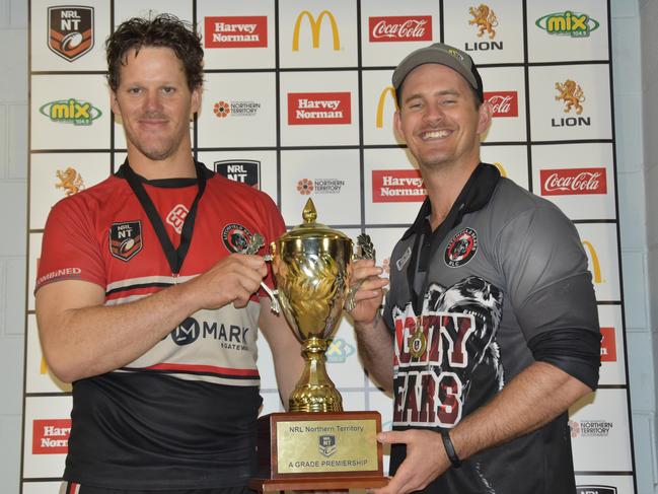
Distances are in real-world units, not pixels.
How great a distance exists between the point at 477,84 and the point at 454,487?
3.38ft

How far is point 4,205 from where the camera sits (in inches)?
116

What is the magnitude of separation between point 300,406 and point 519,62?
173 centimetres

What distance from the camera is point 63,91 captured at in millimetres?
2926

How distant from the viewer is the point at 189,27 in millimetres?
2922

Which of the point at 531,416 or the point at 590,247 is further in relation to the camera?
the point at 590,247

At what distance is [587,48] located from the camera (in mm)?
2936

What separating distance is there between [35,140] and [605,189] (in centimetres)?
210

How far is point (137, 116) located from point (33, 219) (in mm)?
1069

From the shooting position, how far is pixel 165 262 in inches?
75.2

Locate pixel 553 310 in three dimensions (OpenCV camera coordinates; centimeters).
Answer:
(49, 14, 171)

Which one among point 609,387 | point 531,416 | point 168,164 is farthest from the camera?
point 609,387

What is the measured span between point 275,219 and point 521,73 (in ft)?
4.26

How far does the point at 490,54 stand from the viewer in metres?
2.94

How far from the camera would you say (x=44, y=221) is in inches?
113

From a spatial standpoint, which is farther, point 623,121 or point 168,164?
point 623,121

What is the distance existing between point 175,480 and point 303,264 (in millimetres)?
568

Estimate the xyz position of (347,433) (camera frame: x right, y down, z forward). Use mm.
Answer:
(39, 399, 1682)

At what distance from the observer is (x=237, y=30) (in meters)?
2.95

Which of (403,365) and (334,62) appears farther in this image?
(334,62)

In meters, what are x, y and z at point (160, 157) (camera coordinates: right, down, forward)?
(-0.44, -0.23, 2.05)

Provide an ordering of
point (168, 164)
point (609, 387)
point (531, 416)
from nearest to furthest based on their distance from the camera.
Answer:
point (531, 416), point (168, 164), point (609, 387)

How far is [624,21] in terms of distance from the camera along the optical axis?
9.91 ft
